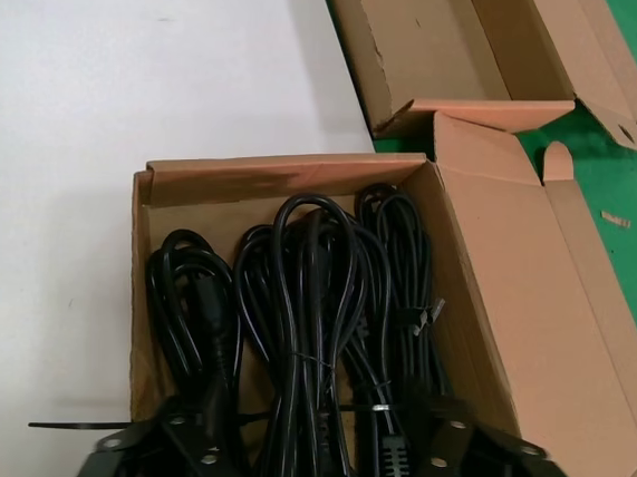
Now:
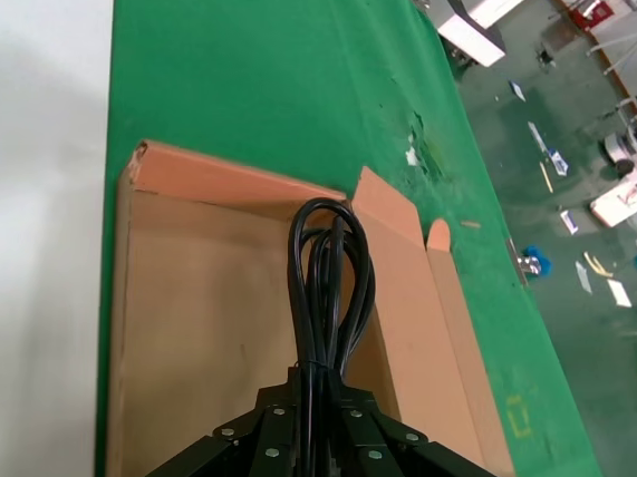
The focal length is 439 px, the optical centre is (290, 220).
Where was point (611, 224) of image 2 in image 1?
out of view
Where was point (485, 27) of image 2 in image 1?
out of view
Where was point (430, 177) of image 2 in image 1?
out of view
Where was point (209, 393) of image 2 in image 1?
[403, 45]
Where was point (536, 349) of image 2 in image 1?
out of view
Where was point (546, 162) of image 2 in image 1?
out of view
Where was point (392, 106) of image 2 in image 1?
out of view
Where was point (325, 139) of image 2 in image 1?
out of view
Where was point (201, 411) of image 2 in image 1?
[401, 54]
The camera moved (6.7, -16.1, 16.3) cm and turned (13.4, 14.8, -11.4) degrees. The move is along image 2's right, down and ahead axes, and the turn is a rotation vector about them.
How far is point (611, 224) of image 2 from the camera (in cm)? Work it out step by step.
Same point in image 1: out of view, so can't triangulate
Estimated depth ≈ 349.9 cm
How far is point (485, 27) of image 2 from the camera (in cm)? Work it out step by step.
Same point in image 1: out of view, so can't triangulate
Estimated depth ≈ 285.5 cm
